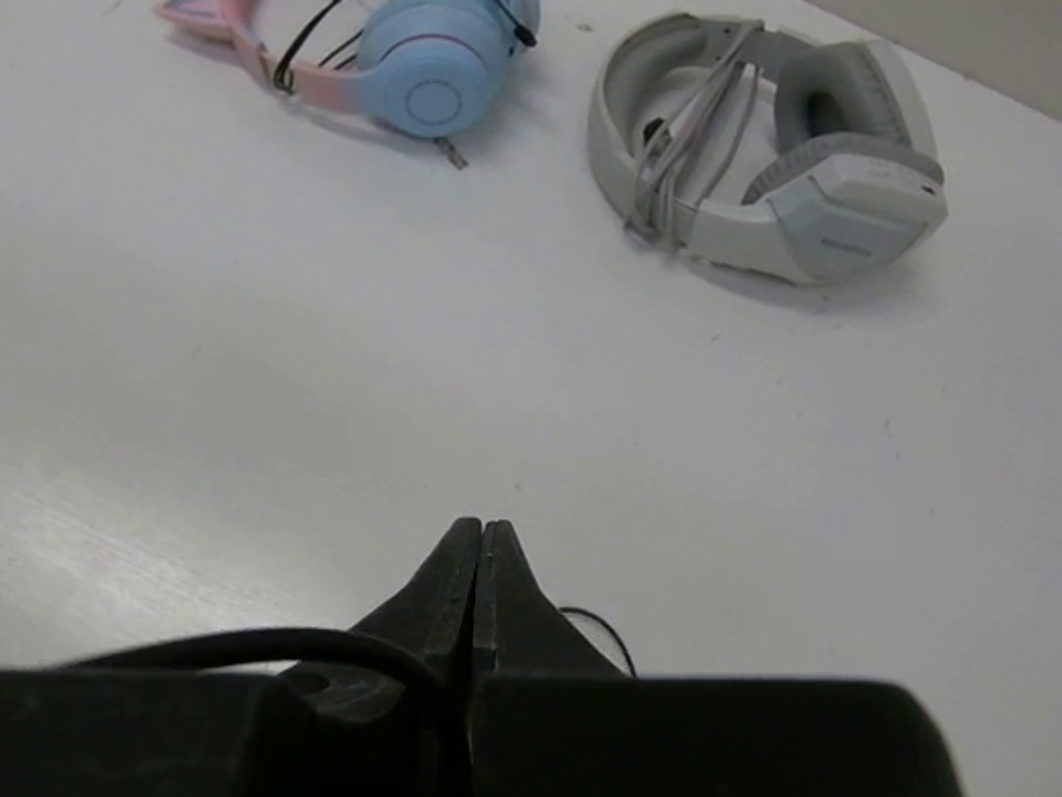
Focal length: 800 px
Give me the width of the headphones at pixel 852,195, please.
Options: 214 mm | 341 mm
214 mm
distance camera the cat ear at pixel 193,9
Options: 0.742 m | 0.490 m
0.490 m
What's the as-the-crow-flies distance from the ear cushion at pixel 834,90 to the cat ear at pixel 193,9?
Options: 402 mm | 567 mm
402 mm
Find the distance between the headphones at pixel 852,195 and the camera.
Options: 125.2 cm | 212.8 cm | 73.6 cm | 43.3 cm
43.3 cm
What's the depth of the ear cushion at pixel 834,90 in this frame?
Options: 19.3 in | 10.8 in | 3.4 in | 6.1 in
19.3 in
